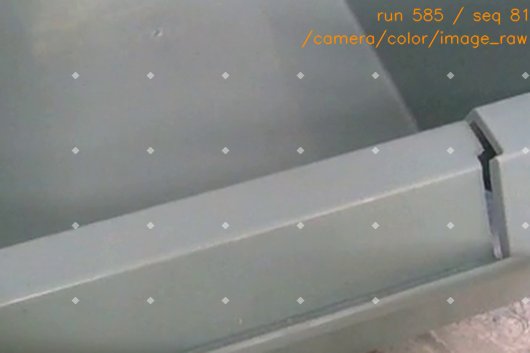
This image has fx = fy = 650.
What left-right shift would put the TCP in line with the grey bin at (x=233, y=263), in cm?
Left by 0.3 cm
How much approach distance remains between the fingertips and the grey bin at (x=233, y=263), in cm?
1.6 cm
